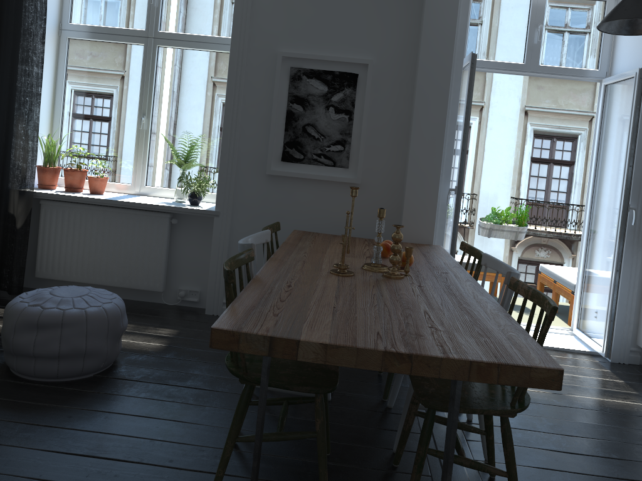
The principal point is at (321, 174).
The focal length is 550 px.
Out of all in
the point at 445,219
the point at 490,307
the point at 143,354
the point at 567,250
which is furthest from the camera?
the point at 567,250

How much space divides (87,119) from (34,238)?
3.41 feet

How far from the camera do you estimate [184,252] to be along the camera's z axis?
4.20 meters

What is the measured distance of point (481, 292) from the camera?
2431 mm

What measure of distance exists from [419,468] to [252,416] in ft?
3.07

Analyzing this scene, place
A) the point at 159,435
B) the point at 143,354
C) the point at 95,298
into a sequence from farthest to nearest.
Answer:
the point at 143,354, the point at 95,298, the point at 159,435

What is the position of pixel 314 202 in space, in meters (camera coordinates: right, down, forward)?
(-0.05, 0.20, 4.01)

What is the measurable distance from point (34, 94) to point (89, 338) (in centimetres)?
205

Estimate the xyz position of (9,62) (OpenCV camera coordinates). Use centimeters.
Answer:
(-224, -81, 397)

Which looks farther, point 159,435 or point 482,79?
point 482,79

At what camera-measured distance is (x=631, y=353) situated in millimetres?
3897

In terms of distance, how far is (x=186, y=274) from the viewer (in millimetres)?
4202

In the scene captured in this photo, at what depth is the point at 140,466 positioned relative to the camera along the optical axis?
2104 mm

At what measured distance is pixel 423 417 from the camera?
2.24 meters

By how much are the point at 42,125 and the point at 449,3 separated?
331 cm

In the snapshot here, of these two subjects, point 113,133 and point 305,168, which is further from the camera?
point 113,133

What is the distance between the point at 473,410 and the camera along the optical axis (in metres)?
1.88

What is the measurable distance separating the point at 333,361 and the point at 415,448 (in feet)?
3.77

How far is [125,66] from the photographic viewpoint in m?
4.57

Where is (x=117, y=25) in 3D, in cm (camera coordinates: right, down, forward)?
(-168, -123, 456)

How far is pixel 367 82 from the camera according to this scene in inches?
155

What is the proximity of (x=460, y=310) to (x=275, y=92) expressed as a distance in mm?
2333

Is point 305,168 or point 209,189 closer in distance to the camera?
point 305,168
